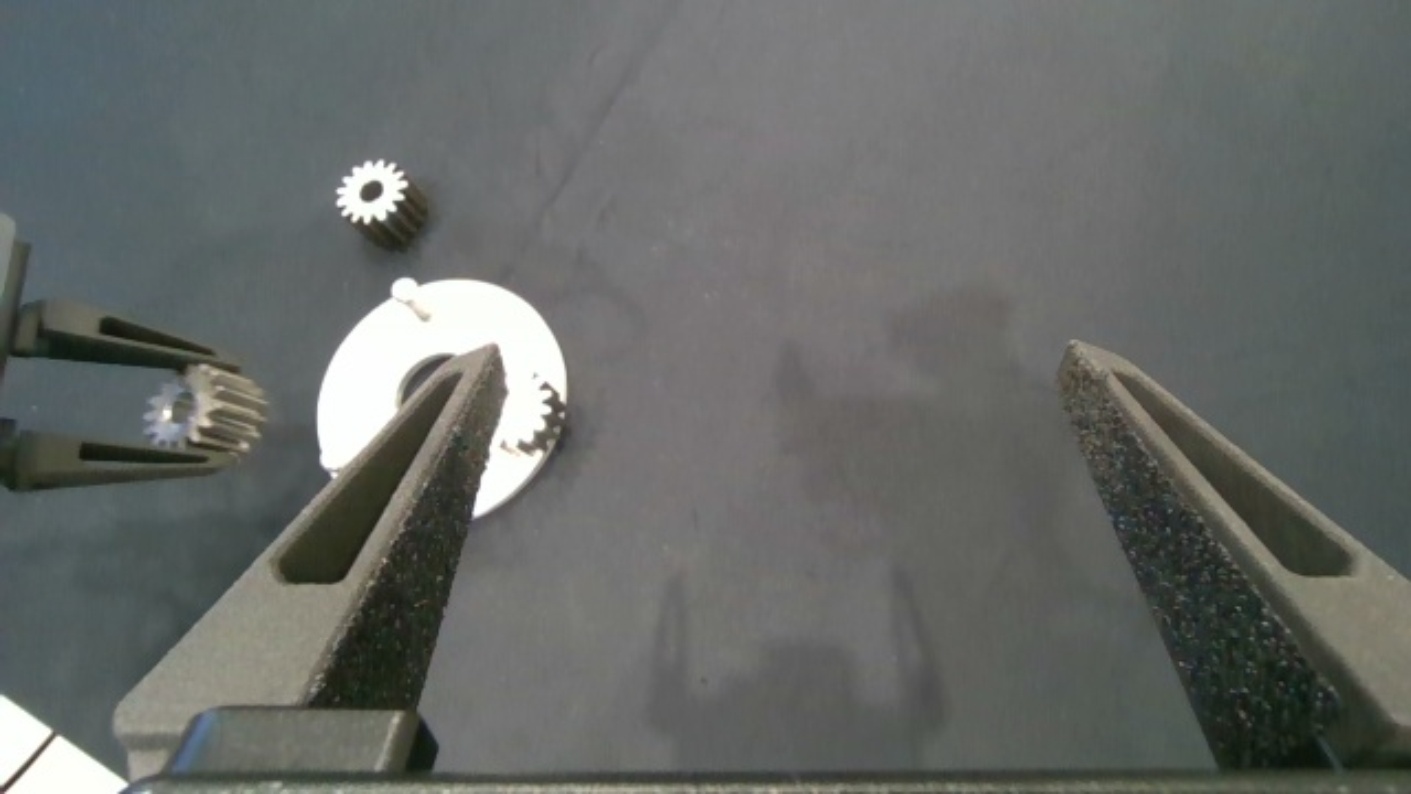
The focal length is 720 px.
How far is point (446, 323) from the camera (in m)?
0.40
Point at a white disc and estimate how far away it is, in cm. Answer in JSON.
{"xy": [477, 316], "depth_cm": 40.0}
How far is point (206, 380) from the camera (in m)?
0.33
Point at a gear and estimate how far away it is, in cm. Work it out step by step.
Location: (384, 208)
Edges: (352, 175), (416, 232)
Apparent span = √((416 − 352)² + (232 − 175)²) = 86 px
True span ≈ 4.8 cm
Distance from the camera = focal length × true span / apparent span = 720 × 4.8 / 86 = 40.2 cm
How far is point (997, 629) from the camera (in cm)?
33.1
